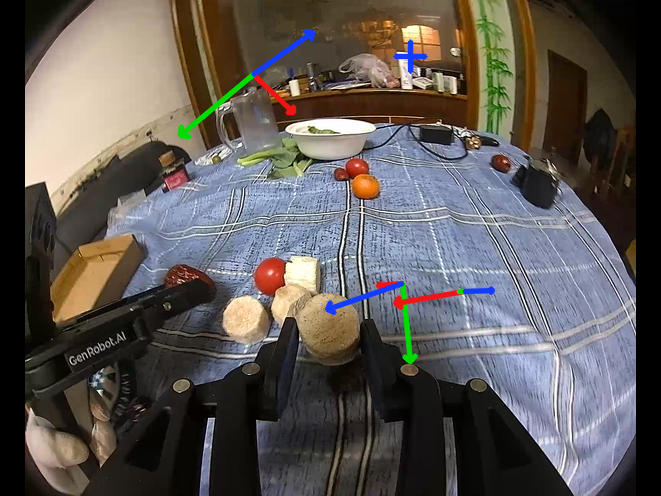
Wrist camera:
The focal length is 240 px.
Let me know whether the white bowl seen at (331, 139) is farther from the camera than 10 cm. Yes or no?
Yes.
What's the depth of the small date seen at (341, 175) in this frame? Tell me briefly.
It's 30.1 cm away.
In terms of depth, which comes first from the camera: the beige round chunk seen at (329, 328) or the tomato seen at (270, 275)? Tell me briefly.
The beige round chunk, it seems.
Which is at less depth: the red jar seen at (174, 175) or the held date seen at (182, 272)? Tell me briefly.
Should be the held date.
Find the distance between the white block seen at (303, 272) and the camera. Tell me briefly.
Its depth is about 16.6 cm.
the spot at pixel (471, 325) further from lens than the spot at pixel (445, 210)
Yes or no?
No.
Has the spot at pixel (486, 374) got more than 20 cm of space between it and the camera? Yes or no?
No.
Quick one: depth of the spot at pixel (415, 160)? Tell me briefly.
Around 33.7 cm.
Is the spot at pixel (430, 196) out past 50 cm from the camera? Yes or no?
No.
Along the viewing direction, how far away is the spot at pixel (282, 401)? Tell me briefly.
7.0 cm from the camera.
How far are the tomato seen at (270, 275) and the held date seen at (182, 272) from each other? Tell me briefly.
Best guess: 7.0 cm.
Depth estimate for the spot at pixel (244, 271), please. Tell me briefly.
It's about 20.8 cm away.
